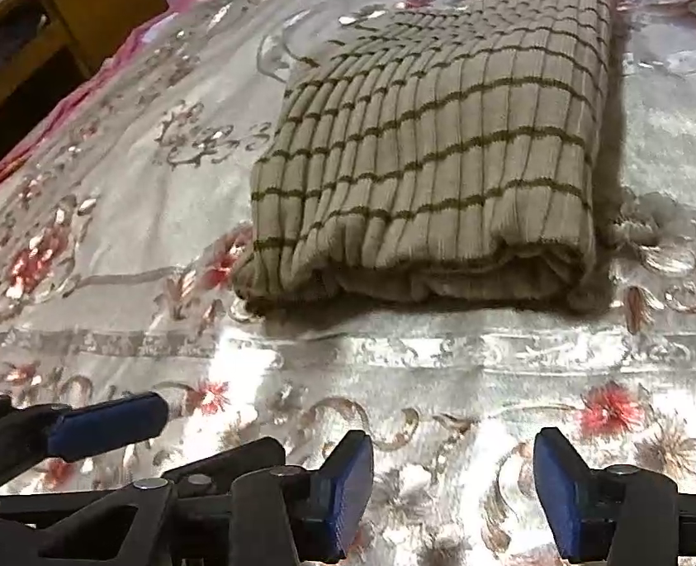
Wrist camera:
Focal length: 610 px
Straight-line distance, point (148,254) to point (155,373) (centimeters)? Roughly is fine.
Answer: Best guess: 11 centimeters.
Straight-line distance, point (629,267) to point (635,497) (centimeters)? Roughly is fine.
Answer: Best guess: 17 centimeters.
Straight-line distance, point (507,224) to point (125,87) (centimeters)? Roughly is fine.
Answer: Best guess: 69 centimeters.
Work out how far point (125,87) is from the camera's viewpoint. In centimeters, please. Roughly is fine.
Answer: 76 centimeters, roughly.
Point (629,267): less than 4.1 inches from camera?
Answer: No.
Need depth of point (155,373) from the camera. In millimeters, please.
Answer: 310 millimeters or so.
